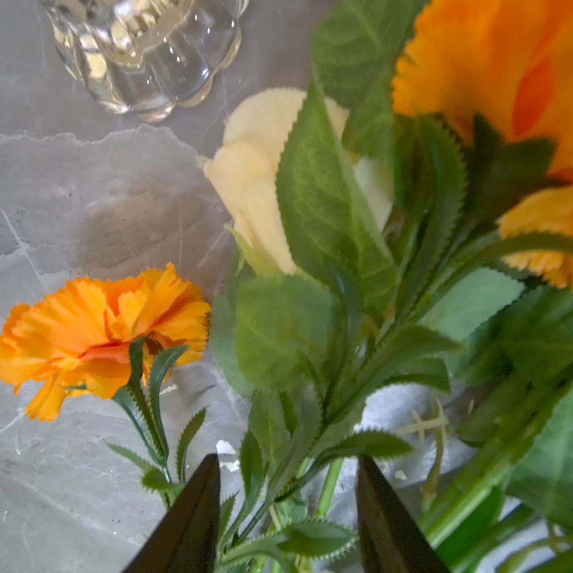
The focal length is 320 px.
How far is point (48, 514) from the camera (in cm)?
18.4
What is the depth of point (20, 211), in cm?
17.1
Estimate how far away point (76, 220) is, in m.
0.17
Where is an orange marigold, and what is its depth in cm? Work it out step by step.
Pixel: (63, 341)
Opposite edges: (74, 280), (121, 386)
Span in pixels = √((121 - 74)² + (386 - 280)²) = 116 px
Actual span ≈ 3.9 cm
Distance from the camera = focal length × actual span / span in pixels = 320 × 3.9 / 116 = 10.8 cm
